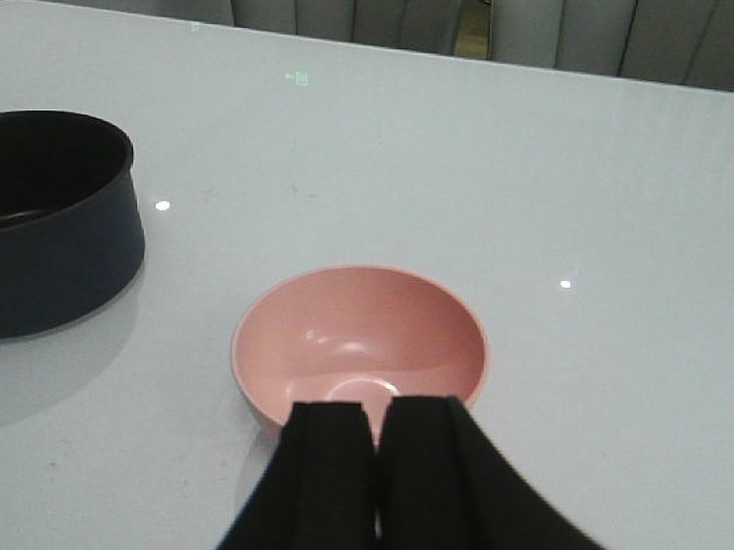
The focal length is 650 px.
Q: How far off is pixel (590,72) from whoever took this picture in cm?
A: Pixel (590,72) lies at roughly 123.1 centimeters from the camera.
Q: Tell me how far into the scene pixel (128,155) sits, measured from the camera. Use cm.
A: Pixel (128,155) sits 43.5 centimeters from the camera.
Q: Pixel (319,429) or pixel (646,470), which one's closer?
A: Weighing pixel (646,470) against pixel (319,429) for camera distance, the nearer is pixel (319,429).
Q: Measure the straight-line distance from pixel (646,470) to pixel (614,27). Use cm.
A: Straight-line distance, pixel (646,470) to pixel (614,27): 103.5 centimeters.
Q: Is pixel (129,441) nearer to the point the photo was taken from than pixel (614,27)? Answer yes or no.
A: Yes.
Q: What's the depth of pixel (524,354) in this frame in cm?
A: In camera coordinates, pixel (524,354) has a depth of 42.3 centimeters.
